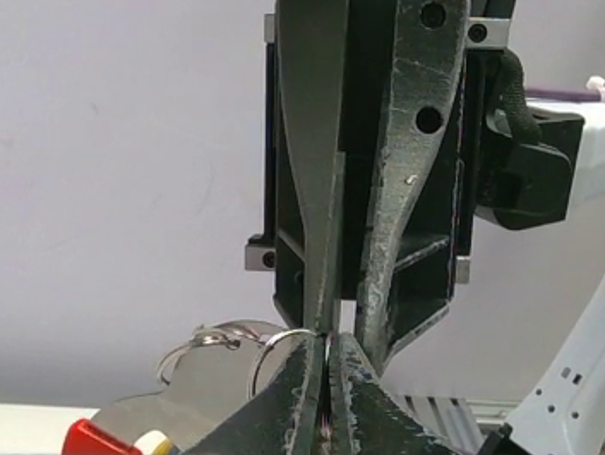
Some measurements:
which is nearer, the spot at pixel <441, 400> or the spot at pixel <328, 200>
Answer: The spot at pixel <328, 200>
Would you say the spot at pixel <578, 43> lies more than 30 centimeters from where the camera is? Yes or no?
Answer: Yes
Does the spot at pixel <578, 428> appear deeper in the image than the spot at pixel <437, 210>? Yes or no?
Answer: Yes
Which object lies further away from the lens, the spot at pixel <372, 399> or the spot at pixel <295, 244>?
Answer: The spot at pixel <295, 244>
